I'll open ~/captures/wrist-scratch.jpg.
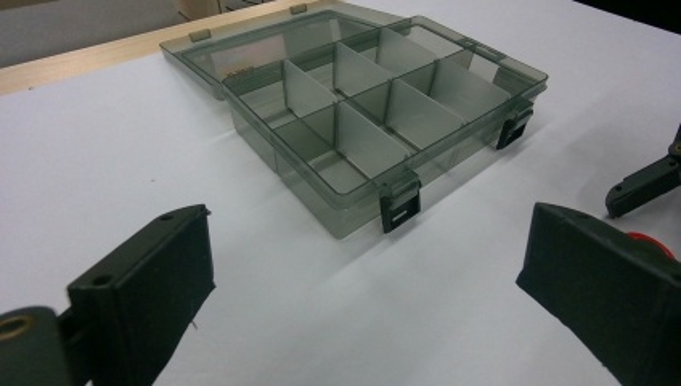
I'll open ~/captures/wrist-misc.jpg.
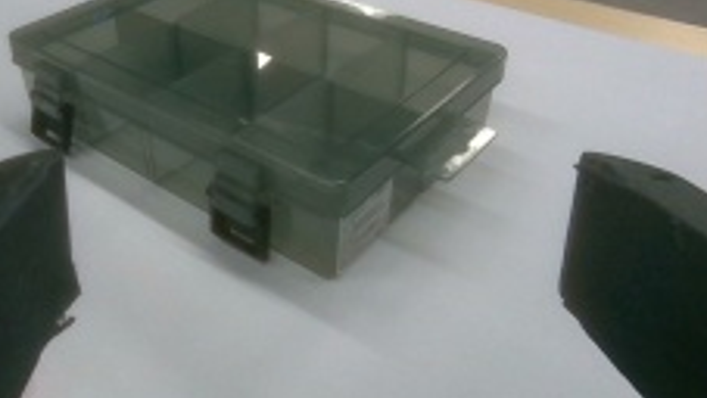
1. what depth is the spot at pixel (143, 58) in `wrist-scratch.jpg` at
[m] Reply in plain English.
I'd say 0.33m.
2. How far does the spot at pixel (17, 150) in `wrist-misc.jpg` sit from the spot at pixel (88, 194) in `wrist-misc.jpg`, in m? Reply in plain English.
Best guess: 0.06m.
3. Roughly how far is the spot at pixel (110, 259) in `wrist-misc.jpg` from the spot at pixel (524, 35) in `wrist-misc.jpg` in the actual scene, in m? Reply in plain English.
About 0.29m, straight-line.
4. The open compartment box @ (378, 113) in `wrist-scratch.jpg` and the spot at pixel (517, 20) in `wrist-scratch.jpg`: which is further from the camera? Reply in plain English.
The spot at pixel (517, 20) in `wrist-scratch.jpg`, it's more distant.
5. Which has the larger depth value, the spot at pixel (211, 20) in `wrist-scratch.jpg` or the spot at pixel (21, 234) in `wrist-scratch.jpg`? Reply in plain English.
The spot at pixel (211, 20) in `wrist-scratch.jpg` lies farther out.
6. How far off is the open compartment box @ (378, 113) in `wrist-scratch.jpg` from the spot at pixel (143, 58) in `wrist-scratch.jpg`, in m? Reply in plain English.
Roughly 0.23m.
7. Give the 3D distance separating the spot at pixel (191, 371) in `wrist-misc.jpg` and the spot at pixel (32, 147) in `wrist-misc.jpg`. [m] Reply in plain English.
My estimate is 0.16m.
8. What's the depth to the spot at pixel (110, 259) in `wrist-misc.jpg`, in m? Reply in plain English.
It's about 0.25m away.
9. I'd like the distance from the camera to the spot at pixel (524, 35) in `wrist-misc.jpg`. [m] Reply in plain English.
Roughly 0.43m from the viewpoint.
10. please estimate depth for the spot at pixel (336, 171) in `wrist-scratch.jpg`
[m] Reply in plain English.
The camera is 0.24m from the spot at pixel (336, 171) in `wrist-scratch.jpg`.
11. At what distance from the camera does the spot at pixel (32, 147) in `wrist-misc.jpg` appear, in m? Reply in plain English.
Approximately 0.31m.
